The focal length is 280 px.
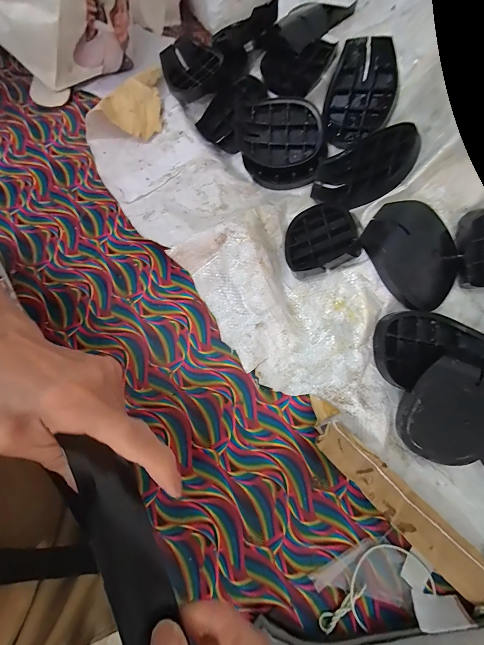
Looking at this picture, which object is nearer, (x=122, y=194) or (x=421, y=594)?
(x=421, y=594)

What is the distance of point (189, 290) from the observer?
13.90 inches

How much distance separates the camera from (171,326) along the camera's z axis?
0.34 m

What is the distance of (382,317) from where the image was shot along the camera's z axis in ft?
1.04

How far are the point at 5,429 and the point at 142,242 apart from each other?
0.27 m

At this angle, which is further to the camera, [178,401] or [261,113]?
[261,113]

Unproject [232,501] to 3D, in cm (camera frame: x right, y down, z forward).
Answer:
(-1.0, 17.7, 27.8)

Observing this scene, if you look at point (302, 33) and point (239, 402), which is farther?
point (302, 33)

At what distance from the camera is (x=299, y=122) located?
389 mm

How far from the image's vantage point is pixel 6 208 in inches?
14.81

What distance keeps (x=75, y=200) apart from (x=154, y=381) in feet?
0.93

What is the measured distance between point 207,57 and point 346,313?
0.47 meters

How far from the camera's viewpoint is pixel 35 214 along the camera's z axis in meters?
0.38

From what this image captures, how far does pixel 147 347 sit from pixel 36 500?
7.83 inches

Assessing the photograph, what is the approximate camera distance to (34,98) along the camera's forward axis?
0.46 metres

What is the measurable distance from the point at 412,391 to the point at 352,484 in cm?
11.4

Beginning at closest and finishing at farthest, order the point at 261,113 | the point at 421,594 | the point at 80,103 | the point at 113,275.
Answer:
the point at 421,594, the point at 113,275, the point at 261,113, the point at 80,103

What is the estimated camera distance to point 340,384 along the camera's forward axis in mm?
297

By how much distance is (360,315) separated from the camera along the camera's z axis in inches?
11.92

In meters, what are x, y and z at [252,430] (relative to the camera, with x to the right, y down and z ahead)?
(0.012, 0.116, 0.302)

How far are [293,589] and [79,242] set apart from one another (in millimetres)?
450

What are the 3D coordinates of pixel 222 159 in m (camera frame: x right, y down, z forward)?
(-0.029, -0.245, 0.422)

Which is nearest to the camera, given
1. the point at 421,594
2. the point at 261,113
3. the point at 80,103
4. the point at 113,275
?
the point at 421,594
